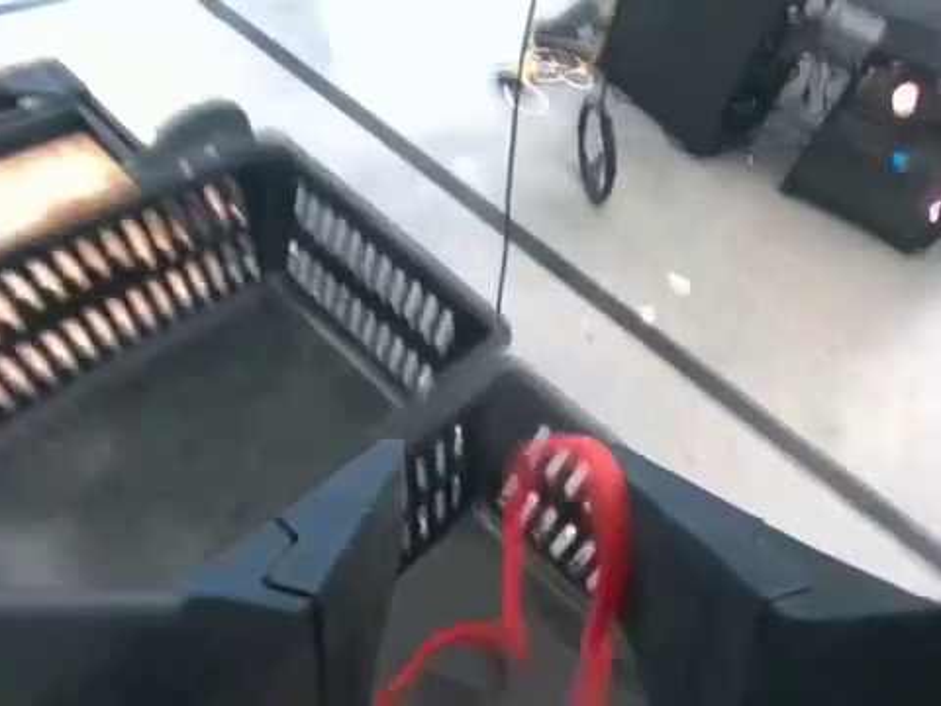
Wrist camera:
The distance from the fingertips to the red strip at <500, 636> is 8.7 cm.
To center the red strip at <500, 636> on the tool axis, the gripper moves 0.4 cm to the right and 7.7 cm down.
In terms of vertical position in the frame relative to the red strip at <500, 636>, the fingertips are further up.
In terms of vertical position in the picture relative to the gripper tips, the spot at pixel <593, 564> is further down.
